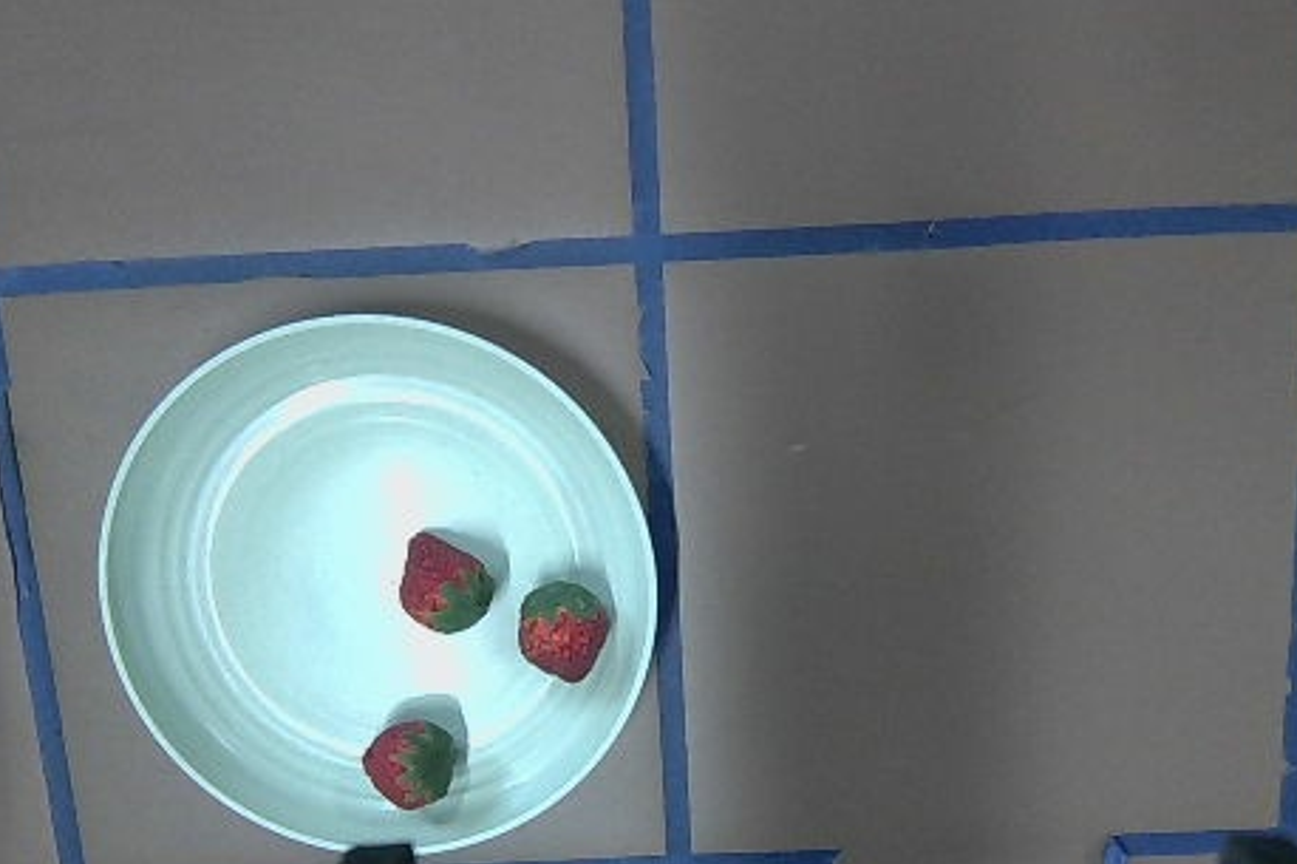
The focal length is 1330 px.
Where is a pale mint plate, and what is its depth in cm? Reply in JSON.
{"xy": [273, 491], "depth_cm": 47.9}
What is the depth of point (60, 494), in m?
0.486
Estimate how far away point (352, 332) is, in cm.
45.5
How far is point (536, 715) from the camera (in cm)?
49.3
